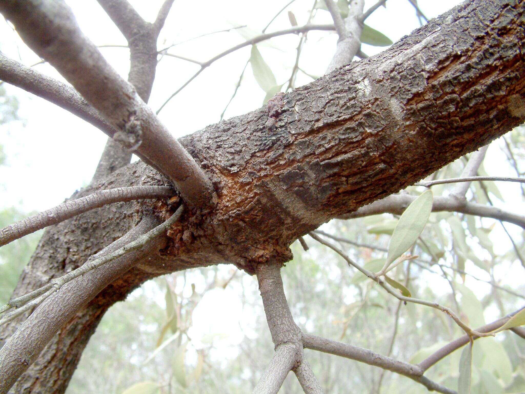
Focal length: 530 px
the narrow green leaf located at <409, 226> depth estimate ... 35.5 centimeters
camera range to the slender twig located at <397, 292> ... 35.6 centimeters
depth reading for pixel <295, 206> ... 30.0 centimeters
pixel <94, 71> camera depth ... 21.2 centimeters
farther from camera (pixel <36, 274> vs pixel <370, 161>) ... Pixel <36, 274>
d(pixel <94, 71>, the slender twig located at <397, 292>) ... 24.3 centimeters
